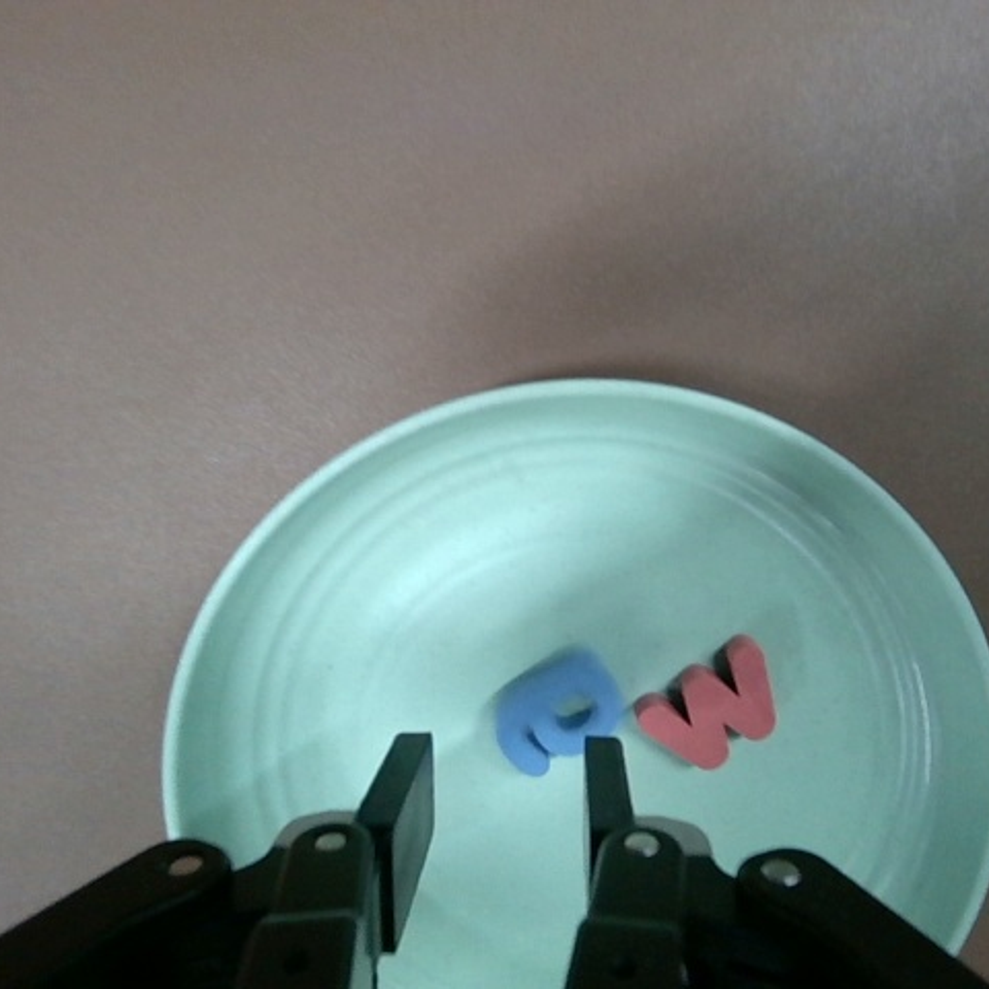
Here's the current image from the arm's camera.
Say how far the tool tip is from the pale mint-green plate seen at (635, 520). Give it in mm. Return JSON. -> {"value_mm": 74}
